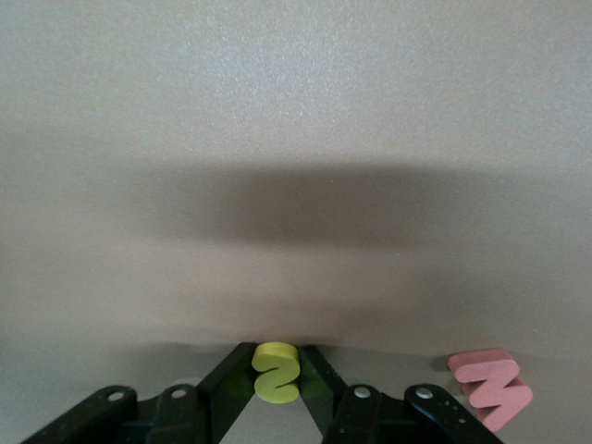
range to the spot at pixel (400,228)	6in
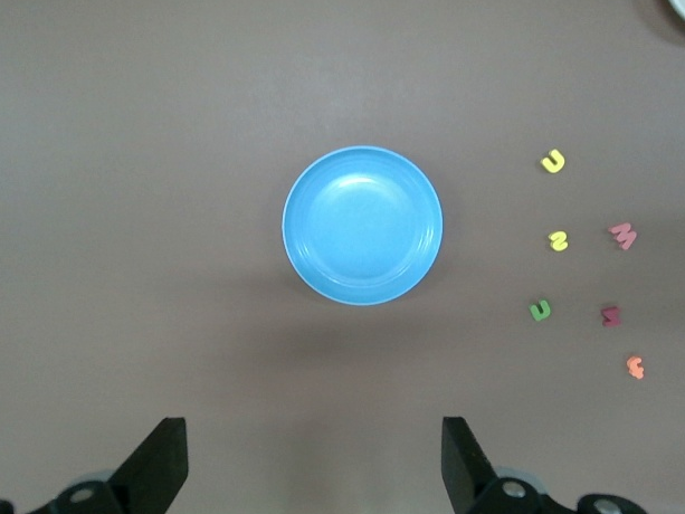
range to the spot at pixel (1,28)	20in
